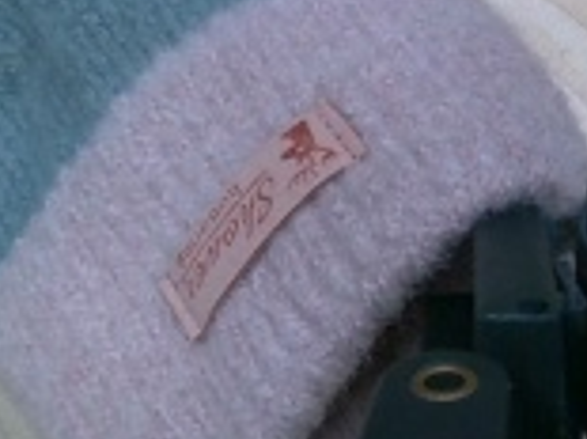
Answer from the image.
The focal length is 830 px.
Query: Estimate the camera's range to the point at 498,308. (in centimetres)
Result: roughly 7.2 centimetres
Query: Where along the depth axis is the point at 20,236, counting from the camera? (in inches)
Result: roughly 4.4 inches
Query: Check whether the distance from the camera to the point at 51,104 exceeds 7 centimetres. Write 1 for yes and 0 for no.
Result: 1
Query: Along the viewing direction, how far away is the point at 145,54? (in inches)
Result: roughly 4.6 inches
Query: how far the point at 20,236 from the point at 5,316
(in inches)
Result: roughly 0.4 inches
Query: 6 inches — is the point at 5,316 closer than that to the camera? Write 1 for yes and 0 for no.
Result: 1
